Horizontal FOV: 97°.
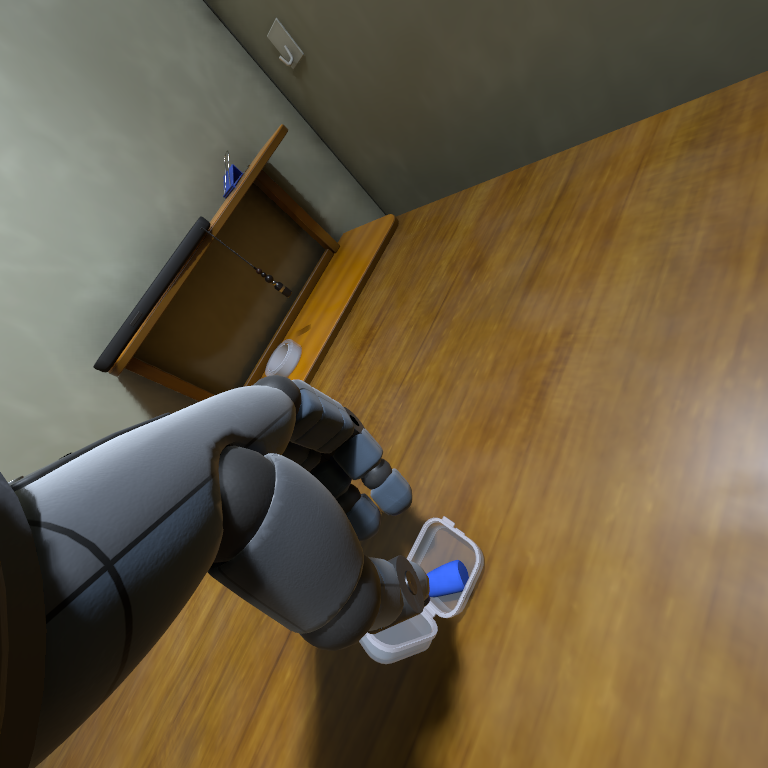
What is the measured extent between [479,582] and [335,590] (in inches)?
4.12

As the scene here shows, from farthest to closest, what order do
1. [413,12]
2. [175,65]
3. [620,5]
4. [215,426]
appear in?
[175,65]
[413,12]
[620,5]
[215,426]

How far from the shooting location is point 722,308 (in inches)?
5.51

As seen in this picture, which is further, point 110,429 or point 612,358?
point 110,429

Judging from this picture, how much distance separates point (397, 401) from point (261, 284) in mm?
295

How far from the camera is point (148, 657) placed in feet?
1.019

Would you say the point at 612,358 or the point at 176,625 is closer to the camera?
the point at 612,358

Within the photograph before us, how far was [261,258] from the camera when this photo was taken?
43.8 cm

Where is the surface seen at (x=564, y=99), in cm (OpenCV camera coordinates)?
(15.9, -25.1, 29.7)

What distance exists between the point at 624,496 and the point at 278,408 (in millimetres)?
135

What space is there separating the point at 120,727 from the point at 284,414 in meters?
0.394

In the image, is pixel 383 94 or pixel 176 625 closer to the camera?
pixel 176 625

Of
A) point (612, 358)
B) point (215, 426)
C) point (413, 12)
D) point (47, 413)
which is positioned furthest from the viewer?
point (47, 413)

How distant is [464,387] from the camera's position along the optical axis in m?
0.212

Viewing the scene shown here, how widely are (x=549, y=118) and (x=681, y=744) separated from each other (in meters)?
0.420

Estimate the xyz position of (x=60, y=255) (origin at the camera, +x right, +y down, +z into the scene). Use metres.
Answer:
(-0.312, -0.124, 0.325)

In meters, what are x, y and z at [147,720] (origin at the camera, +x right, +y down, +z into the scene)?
(-0.187, 0.266, 0.266)

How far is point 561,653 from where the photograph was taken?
122 millimetres

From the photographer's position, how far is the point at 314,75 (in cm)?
38.5

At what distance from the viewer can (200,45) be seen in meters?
0.369

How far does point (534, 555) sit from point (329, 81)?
0.497m

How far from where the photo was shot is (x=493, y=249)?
0.259 metres

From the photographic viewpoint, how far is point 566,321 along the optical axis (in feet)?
0.611
